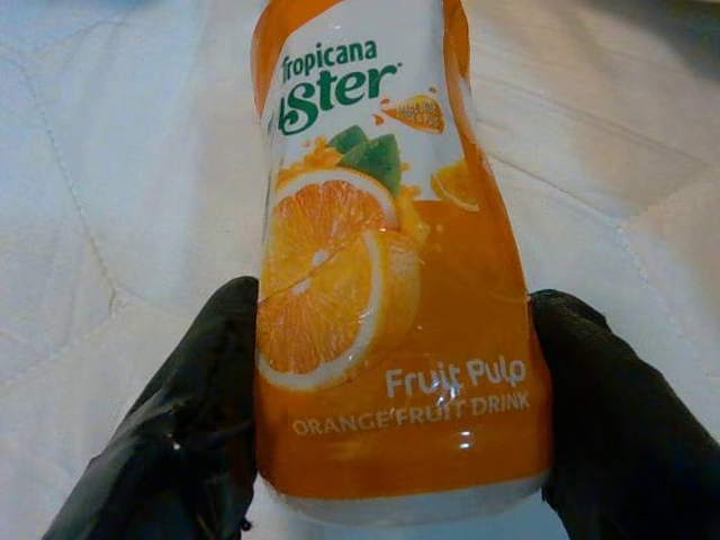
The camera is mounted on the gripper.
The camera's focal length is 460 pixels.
Input: what depth is the surface at [212, 185] at
Answer in cm. Leave out the unit.
Output: 13
Input: i need the depth for the surface at [294, 237]
Answer in cm. Leave out the unit.
Output: 7
Input: please estimate depth for the surface at [108, 428]
Answer in cm. Leave out the unit.
Output: 11
Input: quick check: the surface at [141, 350] or the surface at [308, 174] closer to cam?
Output: surface at [308, 174]
Input: Which is at less depth: the surface at [71, 467] or the surface at [318, 23]?
Output: surface at [318, 23]
Input: Now find how far the surface at [318, 23] is from the surface at [108, 428]. Answer in cm. Leave out the unit.
Output: 11
Input: How much is the distance from the surface at [308, 174] to the surface at [71, 467]? Answer in cm. Leave out the unit.
Output: 10
